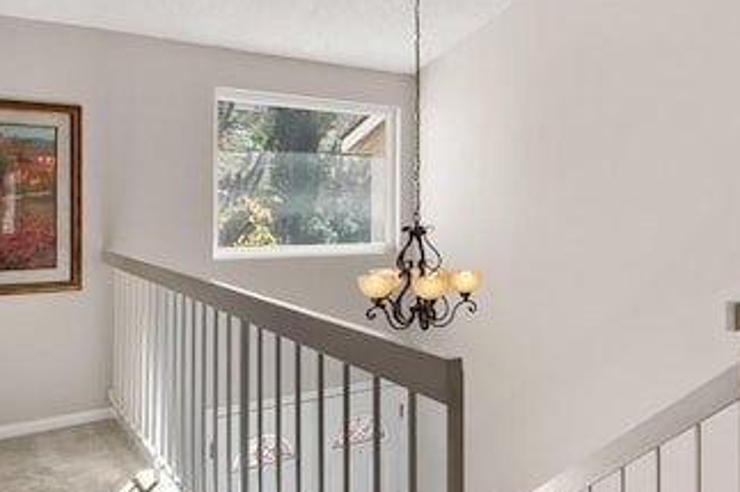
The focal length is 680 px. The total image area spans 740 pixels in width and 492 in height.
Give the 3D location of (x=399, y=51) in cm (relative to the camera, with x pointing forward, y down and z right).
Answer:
(484, -140, 23)

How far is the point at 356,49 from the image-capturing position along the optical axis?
4740 mm

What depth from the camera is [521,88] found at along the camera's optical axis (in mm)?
4237

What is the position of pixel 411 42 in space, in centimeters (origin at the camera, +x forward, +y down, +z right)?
(472, -143, 31)

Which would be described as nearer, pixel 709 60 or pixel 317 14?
pixel 709 60

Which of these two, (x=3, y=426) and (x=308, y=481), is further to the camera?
(x=308, y=481)

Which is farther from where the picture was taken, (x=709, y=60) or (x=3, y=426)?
(x=3, y=426)

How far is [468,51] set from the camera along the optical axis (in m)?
4.72

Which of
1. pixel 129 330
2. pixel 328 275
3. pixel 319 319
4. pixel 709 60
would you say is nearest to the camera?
pixel 319 319

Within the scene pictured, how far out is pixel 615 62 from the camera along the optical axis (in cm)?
356

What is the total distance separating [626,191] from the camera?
139 inches

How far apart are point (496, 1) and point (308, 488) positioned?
145 inches

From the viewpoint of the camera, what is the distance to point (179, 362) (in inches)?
115

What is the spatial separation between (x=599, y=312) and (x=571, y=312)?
8.7 inches

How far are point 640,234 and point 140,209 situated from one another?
2.96 metres

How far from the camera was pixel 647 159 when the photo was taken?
341cm

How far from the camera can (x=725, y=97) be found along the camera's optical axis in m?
2.99

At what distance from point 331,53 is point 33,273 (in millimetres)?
2270

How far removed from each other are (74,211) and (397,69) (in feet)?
7.87

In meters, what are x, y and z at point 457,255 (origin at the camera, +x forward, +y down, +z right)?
(4.95, 0.06, 0.66)

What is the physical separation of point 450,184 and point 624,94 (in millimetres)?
1718

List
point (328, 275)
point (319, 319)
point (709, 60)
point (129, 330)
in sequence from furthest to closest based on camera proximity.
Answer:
point (328, 275)
point (129, 330)
point (709, 60)
point (319, 319)

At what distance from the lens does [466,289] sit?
10.4 ft
